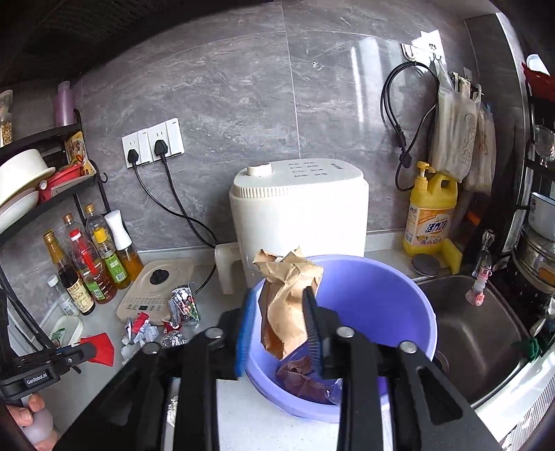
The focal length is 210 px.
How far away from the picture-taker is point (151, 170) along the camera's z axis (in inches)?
17.64

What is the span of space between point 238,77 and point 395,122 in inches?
14.22

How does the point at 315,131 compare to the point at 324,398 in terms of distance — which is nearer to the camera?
the point at 324,398

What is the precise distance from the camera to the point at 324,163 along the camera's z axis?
13.84 inches

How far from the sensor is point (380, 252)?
527 mm

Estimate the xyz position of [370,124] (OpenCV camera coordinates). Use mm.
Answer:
(208, -254, 398)

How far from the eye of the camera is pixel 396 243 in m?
0.524

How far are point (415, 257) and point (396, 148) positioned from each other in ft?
0.900

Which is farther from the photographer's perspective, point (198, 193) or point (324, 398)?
point (198, 193)

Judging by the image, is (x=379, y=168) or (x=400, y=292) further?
(x=379, y=168)

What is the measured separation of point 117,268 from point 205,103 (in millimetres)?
482

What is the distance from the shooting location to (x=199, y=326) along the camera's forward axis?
1.247ft

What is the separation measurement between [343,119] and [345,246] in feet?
0.978

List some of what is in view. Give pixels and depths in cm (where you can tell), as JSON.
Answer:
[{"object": "yellow detergent bottle", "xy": [430, 212], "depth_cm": 41.0}, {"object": "purple bucket", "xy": [392, 295], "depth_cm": 22.1}, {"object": "sink", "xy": [475, 330]}, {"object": "crumpled brown paper bag", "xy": [288, 298]}]

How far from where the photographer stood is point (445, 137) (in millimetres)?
334

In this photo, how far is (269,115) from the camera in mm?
397

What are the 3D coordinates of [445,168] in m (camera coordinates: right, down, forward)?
(0.392, -0.161, 0.365)

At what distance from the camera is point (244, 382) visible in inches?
10.85
